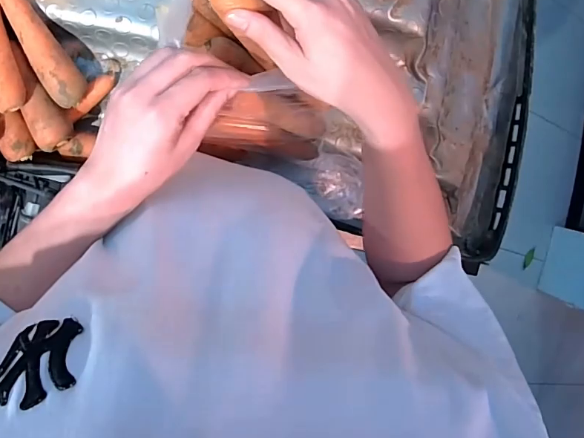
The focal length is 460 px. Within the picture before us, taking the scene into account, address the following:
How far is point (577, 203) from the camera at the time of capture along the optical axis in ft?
6.49

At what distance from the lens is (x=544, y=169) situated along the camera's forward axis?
1.96 metres

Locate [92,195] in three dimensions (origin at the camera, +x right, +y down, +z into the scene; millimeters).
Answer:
(-147, -17, 316)

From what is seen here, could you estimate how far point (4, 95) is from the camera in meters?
0.42

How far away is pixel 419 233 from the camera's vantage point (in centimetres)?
39.5

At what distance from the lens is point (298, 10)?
278 millimetres

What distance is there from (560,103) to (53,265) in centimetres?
231.9

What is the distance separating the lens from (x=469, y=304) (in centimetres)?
38.1

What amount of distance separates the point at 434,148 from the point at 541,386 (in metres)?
2.42

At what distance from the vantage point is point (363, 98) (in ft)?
1.03

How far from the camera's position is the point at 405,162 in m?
0.35

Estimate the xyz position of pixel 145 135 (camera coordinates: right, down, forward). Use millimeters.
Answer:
(-98, -56, 293)

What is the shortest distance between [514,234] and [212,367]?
2.03m

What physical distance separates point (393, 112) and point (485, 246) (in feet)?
1.66

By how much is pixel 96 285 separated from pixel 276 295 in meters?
0.12

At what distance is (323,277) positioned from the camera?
334 mm

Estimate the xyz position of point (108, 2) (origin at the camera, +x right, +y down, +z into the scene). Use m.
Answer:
(-0.210, -0.260, 0.470)
